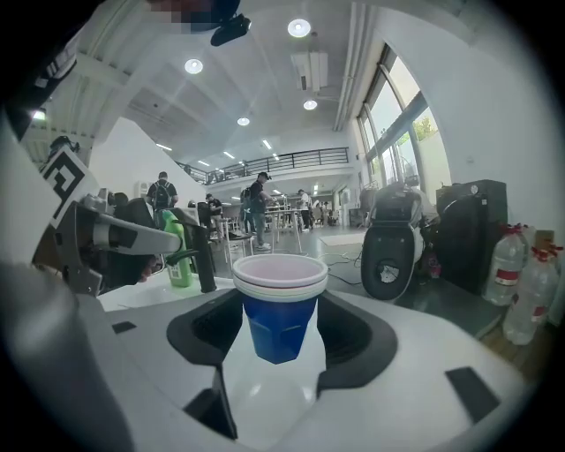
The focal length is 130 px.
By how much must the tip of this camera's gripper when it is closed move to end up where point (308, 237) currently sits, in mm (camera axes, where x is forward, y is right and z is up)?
(3408, 732, -340)

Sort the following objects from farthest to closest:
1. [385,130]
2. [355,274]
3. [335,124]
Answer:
1. [335,124]
2. [385,130]
3. [355,274]

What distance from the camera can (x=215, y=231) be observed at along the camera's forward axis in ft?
11.542

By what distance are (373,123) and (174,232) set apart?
205.71 inches

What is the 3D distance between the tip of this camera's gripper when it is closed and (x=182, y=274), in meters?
0.381

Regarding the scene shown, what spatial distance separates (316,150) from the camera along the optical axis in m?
5.439

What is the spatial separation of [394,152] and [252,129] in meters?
5.987

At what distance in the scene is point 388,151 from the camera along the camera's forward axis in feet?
9.050

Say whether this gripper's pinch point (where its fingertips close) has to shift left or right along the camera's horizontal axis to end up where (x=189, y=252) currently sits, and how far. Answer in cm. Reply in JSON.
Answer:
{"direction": "left", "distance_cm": 21.7}

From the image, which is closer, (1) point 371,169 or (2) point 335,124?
(1) point 371,169

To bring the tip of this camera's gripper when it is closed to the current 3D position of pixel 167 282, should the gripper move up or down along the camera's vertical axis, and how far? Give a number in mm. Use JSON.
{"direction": "down", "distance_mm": 153}

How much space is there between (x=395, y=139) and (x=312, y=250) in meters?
3.383

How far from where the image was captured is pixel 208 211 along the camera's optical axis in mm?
3300

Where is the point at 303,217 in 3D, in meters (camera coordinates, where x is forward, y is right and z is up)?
(4.848, 0.800, 0.210)

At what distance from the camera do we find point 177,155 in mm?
6557

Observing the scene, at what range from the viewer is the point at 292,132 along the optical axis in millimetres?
5698

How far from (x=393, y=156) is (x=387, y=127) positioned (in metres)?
0.820

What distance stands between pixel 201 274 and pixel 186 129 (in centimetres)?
795.6

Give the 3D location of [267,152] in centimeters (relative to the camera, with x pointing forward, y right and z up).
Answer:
(615.1, -72.0, 354.0)

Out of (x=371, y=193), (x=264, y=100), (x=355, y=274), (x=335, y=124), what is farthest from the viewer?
(x=335, y=124)

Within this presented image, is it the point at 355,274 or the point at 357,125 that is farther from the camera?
the point at 357,125

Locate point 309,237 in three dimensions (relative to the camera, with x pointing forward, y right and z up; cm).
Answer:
(366.9, 78.2, -38.6)

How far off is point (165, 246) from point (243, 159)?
24.637ft

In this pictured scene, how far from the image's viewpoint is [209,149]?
6.618 metres

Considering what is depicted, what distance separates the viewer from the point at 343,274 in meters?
1.282

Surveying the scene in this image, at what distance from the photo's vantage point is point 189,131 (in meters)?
5.092
